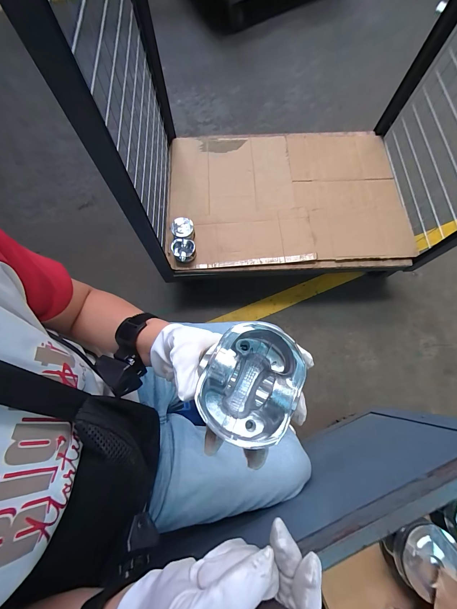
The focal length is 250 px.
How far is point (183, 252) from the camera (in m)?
0.944
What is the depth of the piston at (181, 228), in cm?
99.2
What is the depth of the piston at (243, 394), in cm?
19.8
